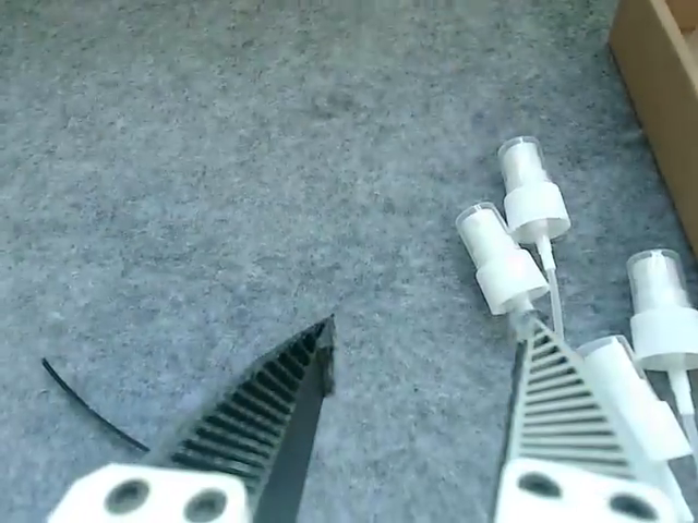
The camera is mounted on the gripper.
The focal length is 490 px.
distance from point 357,421 to point 398,129 in cm? Leave out the unit.
Answer:
13.8
Quick one: depth of point 251,62 in cm? Leave out the unit.
Answer:
27.4
Under 50 centimetres from the camera, point 398,129? (yes/no)
Answer:
Yes
